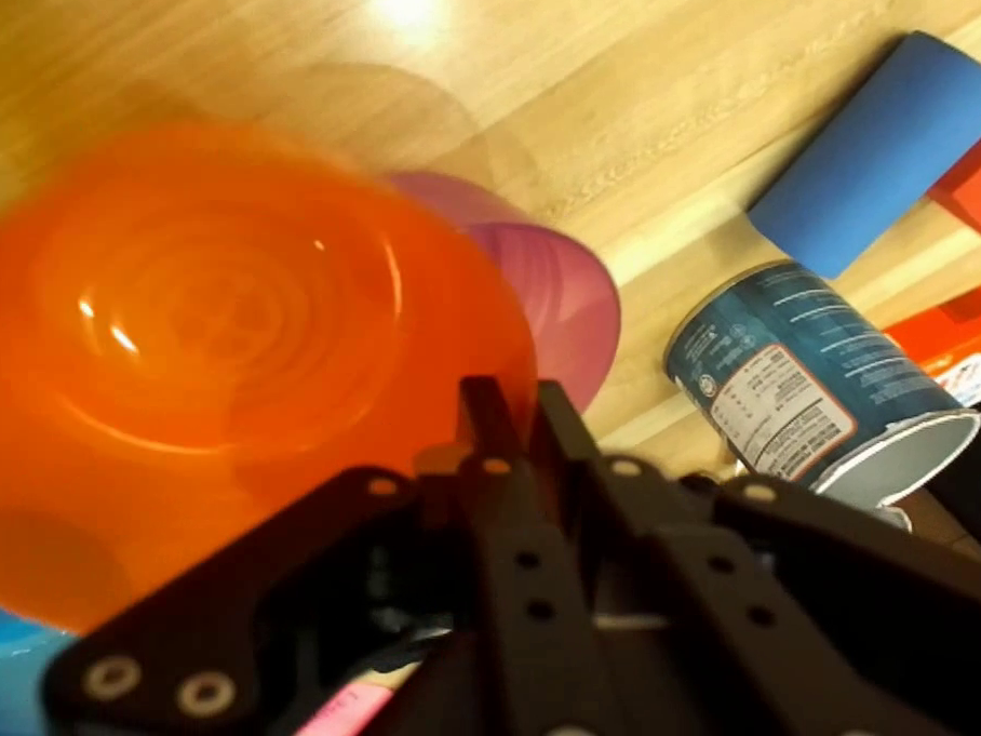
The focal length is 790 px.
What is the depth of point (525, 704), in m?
0.071
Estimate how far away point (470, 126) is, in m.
0.225
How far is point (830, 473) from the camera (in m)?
0.283
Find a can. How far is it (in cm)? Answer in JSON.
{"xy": [836, 420], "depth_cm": 28.4}
